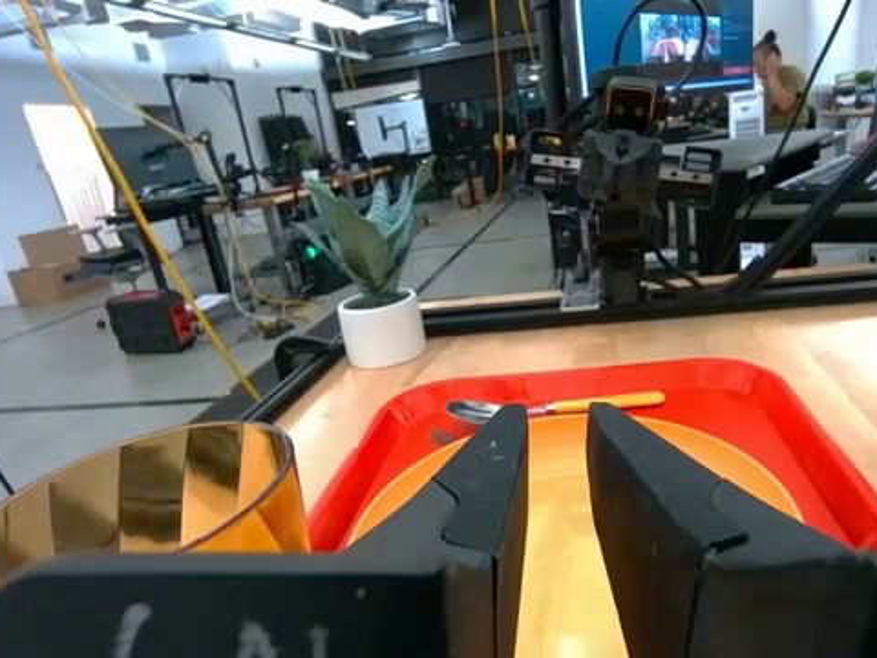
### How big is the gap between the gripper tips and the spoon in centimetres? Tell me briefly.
About 43.0 cm.

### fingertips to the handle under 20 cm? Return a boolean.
false

